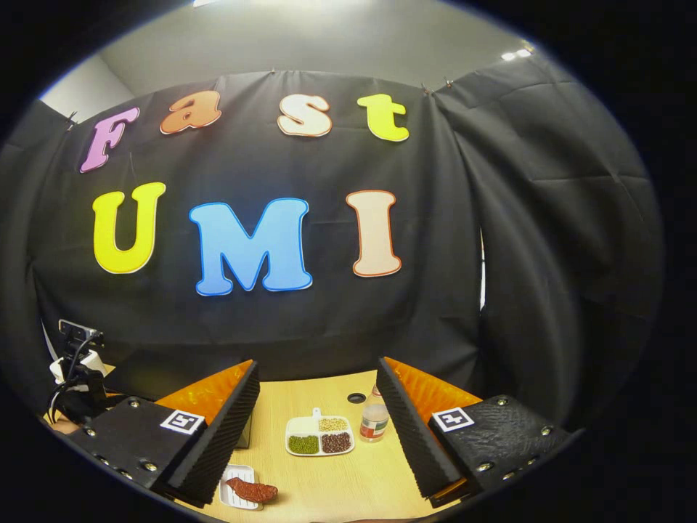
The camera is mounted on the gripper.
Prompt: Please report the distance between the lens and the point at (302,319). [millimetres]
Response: The camera is 627 millimetres from the point at (302,319).

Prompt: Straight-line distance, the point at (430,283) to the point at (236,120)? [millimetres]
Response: 848 millimetres

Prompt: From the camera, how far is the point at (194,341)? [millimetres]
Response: 533 millimetres or so.

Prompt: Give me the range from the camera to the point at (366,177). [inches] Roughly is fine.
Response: The camera is 26 inches from the point at (366,177).

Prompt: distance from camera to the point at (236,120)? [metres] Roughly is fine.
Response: 0.54 metres or so.

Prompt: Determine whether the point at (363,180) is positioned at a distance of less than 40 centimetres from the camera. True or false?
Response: false

